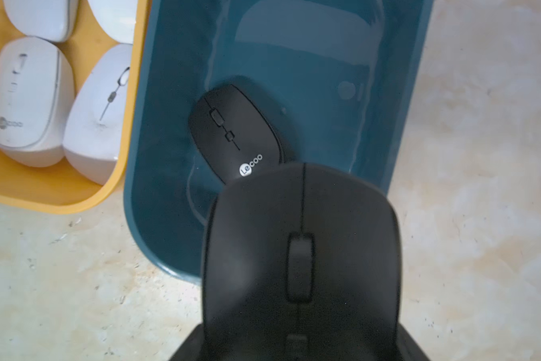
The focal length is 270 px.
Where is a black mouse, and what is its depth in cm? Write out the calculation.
Location: (232, 132)
Endpoints: (203, 156), (262, 114)
Apparent span = √((262 - 203)² + (156 - 114)²) = 72 px
True span ≈ 5.3 cm
Depth = focal length · true span / apparent span = 270 · 5.3 / 72 = 19.9 cm
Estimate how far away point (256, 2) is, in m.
0.22
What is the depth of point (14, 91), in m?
0.20
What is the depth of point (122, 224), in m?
0.24
